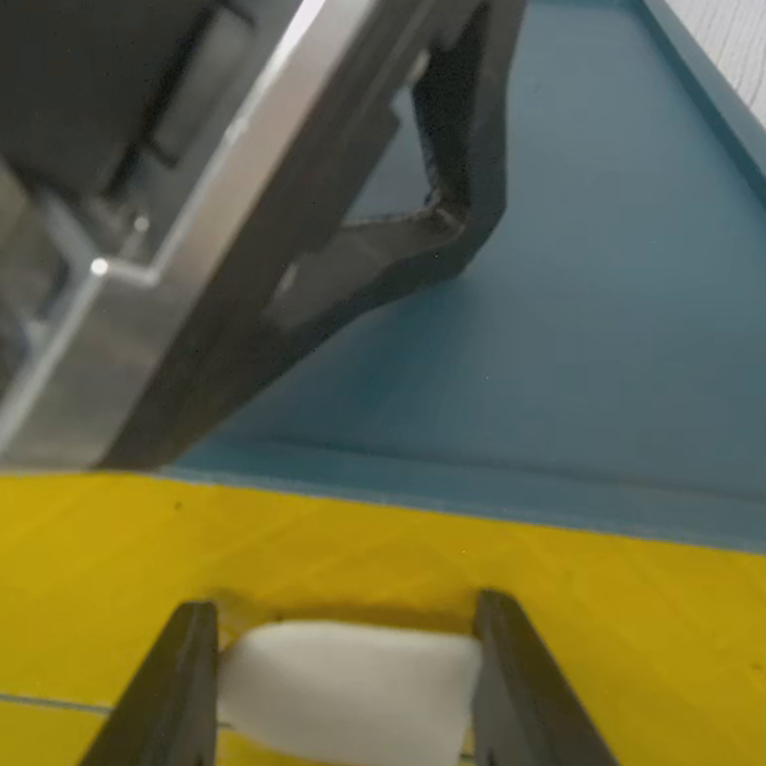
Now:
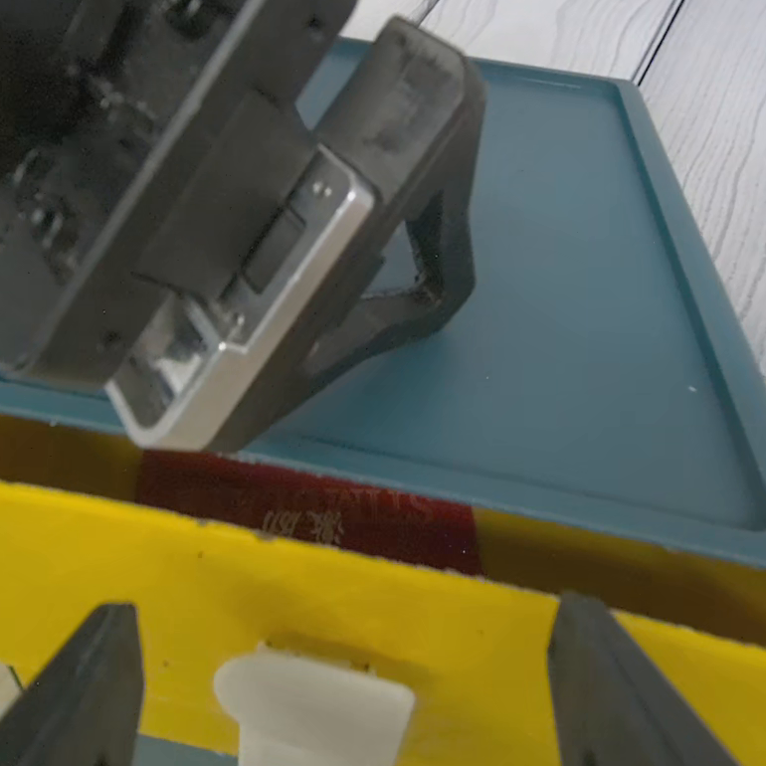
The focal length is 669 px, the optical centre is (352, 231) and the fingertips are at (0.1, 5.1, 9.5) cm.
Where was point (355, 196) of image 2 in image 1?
out of view
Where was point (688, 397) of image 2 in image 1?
out of view
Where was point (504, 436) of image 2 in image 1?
[572, 419]
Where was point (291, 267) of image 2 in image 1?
[232, 107]
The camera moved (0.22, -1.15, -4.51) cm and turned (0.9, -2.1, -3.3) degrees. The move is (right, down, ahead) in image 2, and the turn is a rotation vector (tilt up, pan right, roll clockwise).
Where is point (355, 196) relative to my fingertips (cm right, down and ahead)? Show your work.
Match in image 1: out of view, so can't triangulate
Estimated depth ≈ 9.0 cm
Right of the camera = (x - centre x) × depth / focal length = (355 - 352) × 9.0 / 669 = 0.0 cm
Down from the camera = (y - centre y) × depth / focal length = (196 - 231) × 9.0 / 669 = -0.5 cm
From the fingertips = (right, down, depth) - fingertips = (0.0, -0.5, 9.0) - (0.1, 5.1, 9.5) = (-0.1, -5.6, -0.5) cm
Is that point where the fingertips would close? no
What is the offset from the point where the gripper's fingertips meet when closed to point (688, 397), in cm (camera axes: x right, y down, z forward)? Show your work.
Match in image 1: out of view, so can't triangulate
Estimated depth ≈ 15.1 cm
Right of the camera ≈ 7.6 cm
Down from the camera ≈ 3.5 cm
From the fingertips = (right, down, depth) - fingertips = (7.6, 3.5, 15.1) - (0.1, 5.1, 9.5) = (7.5, -1.6, 5.6) cm
Is that point where the fingertips would close? no
